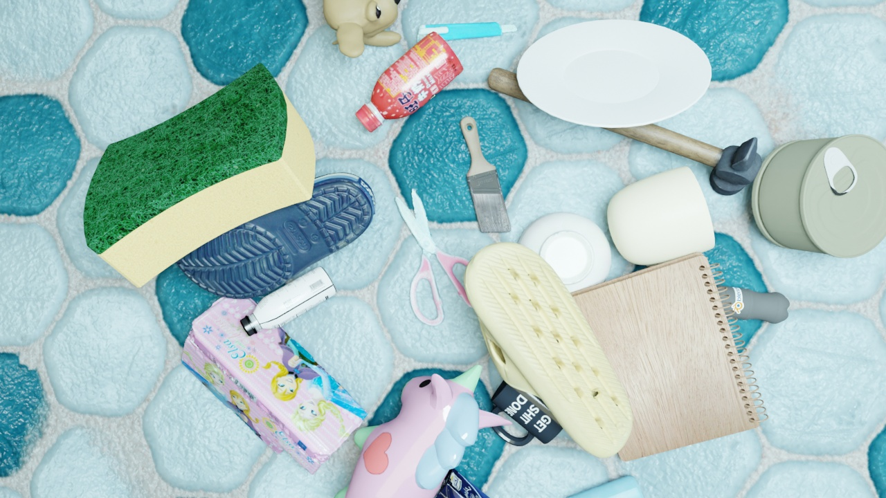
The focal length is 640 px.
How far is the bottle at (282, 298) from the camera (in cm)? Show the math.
Edge pixels: (243, 328), (330, 279)
Physical size ≈ 12.1 cm
Size in pixels = √((330 - 243)² + (328 - 279)²) = 100 px
Distance from the camera = focal length · physical size / size in pixels = 640 · 12.1 / 100 = 77.4 cm
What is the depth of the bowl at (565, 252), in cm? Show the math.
Edge pixels: (538, 218), (603, 280)
Physical size ≈ 10.5 cm
Size in pixels = √((603 - 538)² + (280 - 218)²) = 90 px
Distance from the camera = focal length · physical size / size in pixels = 640 · 10.5 / 90 = 74.7 cm
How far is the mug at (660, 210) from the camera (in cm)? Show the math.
Edge pixels: (610, 233), (708, 206)
Physical size ≈ 11.5 cm
Size in pixels = √((708 - 610)² + (233 - 206)²) = 102 px
Distance from the camera = focal length · physical size / size in pixels = 640 · 11.5 / 102 = 72.2 cm
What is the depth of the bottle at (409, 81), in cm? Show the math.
Edge pixels: (361, 123), (450, 47)
Physical size ≈ 14.2 cm
Size in pixels = √((450 - 361)² + (123 - 47)²) = 117 px
Distance from the camera = focal length · physical size / size in pixels = 640 · 14.2 / 117 = 77.7 cm
